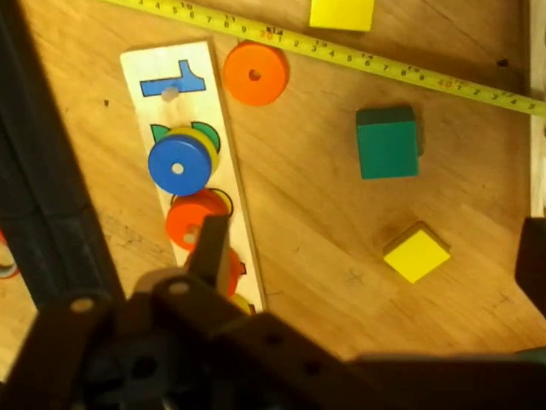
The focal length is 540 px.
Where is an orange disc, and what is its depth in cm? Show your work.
Position in the image: (257, 65)
Edges: (223, 65), (286, 84)
Apparent size = √((286 - 223)² + (84 - 65)²) = 66 px
Physical size ≈ 3.7 cm
Depth = focal length × physical size / apparent size = 540 × 3.7 / 66 = 30.3 cm
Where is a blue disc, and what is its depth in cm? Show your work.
Position in the image: (178, 157)
Edges: (148, 165), (210, 165)
Apparent size = 210 - 148 = 62 px
Physical size ≈ 3.7 cm
Depth = focal length × physical size / apparent size = 540 × 3.7 / 62 = 32.2 cm
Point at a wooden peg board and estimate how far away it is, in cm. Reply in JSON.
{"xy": [172, 66], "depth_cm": 31.0}
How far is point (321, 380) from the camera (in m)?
0.082
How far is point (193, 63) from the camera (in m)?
0.307
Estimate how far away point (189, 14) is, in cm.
29.7
